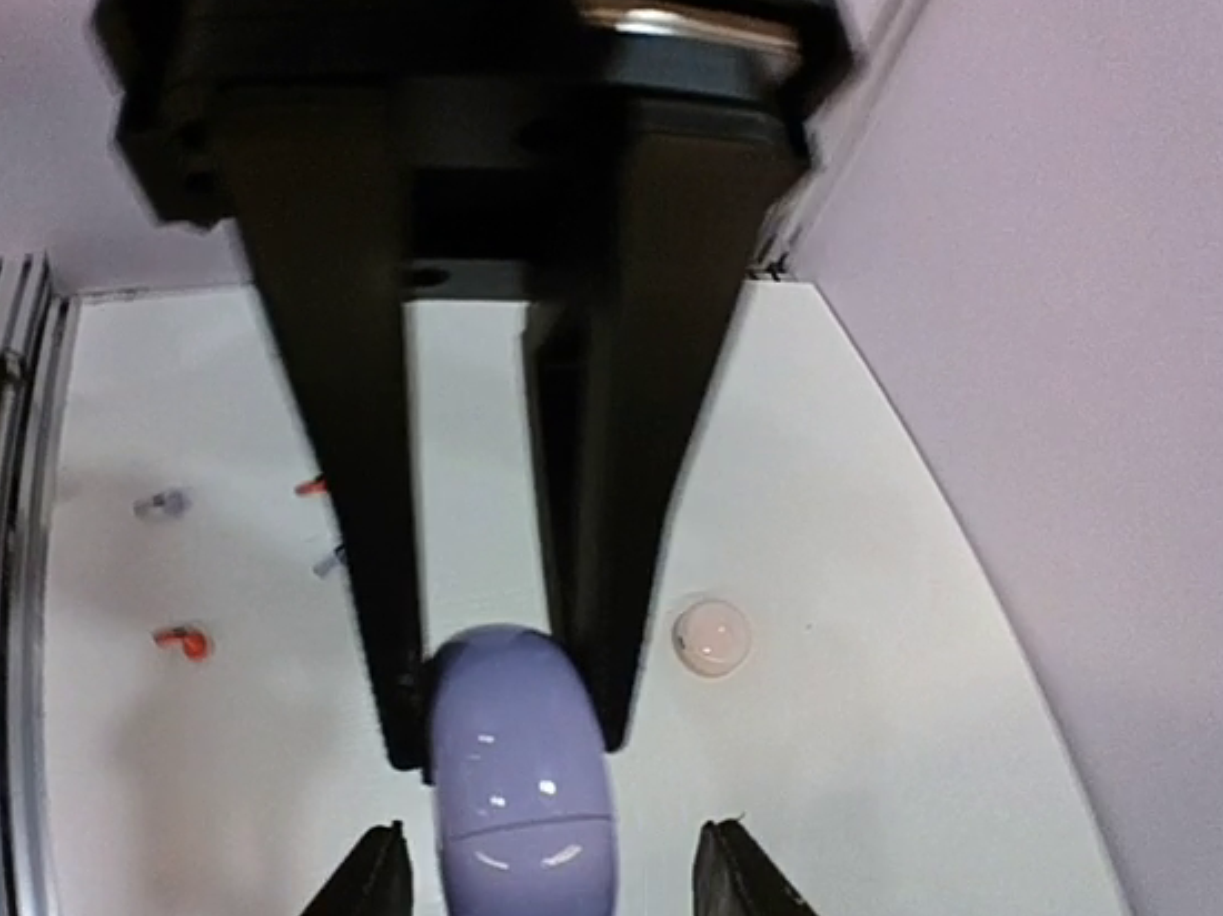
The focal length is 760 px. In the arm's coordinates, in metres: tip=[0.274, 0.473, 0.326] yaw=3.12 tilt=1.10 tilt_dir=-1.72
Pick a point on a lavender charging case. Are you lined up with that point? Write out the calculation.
Lavender charging case: pixel (528, 850)
Where the gripper would land, going straight down: (552, 859)
Error right in the image ≈ -0.008 m
Error up in the image ≈ -0.002 m
Image right, in the arm's axes = (cos(yaw), sin(yaw)) = (cos(3.12), sin(3.12)) = (-1.000, 0.022)
Image up, in the arm's axes = (-sin(yaw), cos(yaw)) = (-0.022, -1.000)
Move = error right × image right + error up × image up = -0.008 × (-1.000, 0.022) + (-0.002) × (-0.022, -1.000) = (0.008, 0.002) m
Target = tip + move = (0.274, 0.473) + (0.008, 0.002) = (0.282, 0.475) m
Length of the move = √(0.008² + 0.002²) = 0.008 m
Lined up (within 0.02 m)? 0.008 < 0.02, so yes
